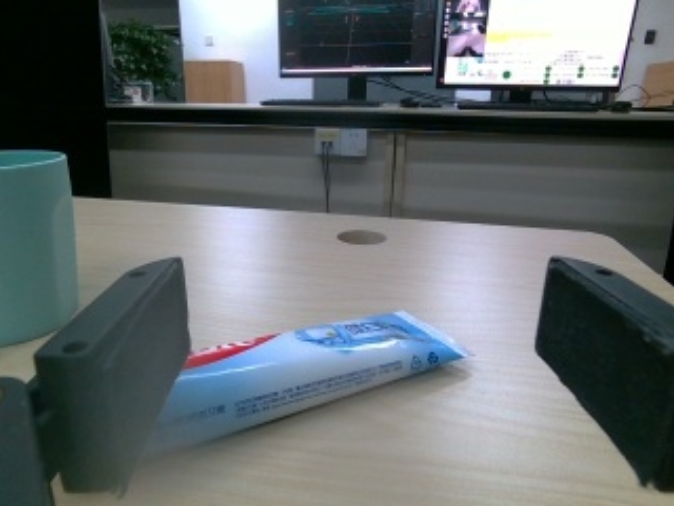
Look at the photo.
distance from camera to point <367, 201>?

154.3 cm

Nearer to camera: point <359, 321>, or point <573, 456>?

point <573, 456>

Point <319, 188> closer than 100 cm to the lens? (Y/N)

N

